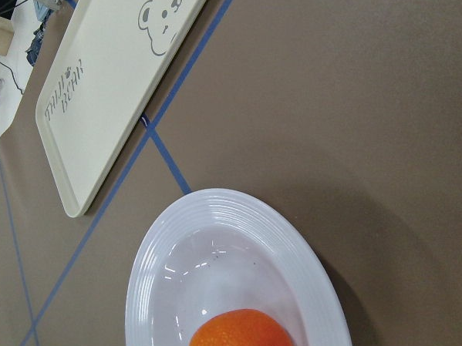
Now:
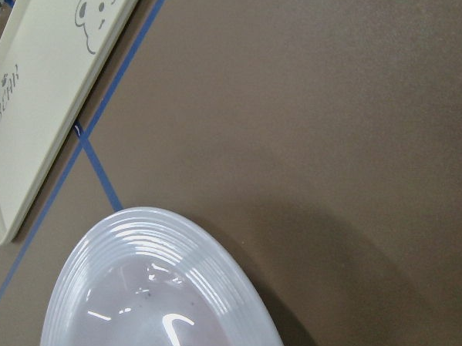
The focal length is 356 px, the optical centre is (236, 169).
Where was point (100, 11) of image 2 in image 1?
[163, 17]
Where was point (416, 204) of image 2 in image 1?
[435, 190]
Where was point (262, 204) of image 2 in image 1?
[312, 188]
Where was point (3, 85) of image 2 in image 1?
[67, 77]
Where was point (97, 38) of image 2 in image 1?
[161, 41]
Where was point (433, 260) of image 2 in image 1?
[446, 231]
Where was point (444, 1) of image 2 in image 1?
out of view
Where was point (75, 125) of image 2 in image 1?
[142, 117]
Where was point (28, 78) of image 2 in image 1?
[93, 72]
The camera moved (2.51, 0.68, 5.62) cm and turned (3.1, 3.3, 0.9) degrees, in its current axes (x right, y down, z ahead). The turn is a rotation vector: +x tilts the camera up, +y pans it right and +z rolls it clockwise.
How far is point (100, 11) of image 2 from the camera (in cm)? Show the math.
In image 1: (163, 17)
Lens distortion: small
Corrected for the turn = (163, 17) rotated by (-3.1, -3.3, -0.9) degrees = (141, 39)
Disparity in x = 141 - 100 = 41 px
Pixels from centre = 141 - 236 = -95 px
Depth = (focal length * move right - pixels from centre * move ahead) / disparity = (356 * 2.51 - (-95) * 5.62) / 41 = (893.56 - (-533.9)) / 41 = 1427.46 / 41 = 34.8 cm
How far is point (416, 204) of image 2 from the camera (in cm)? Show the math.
In image 1: (435, 190)
Lens distortion: small
Corrected for the turn = (435, 190) rotated by (-3.1, -3.3, -0.9) degrees = (410, 206)
Disparity in x = 410 - 416 = -6 px, too small to triangulate
Depth: about 15.2 cm
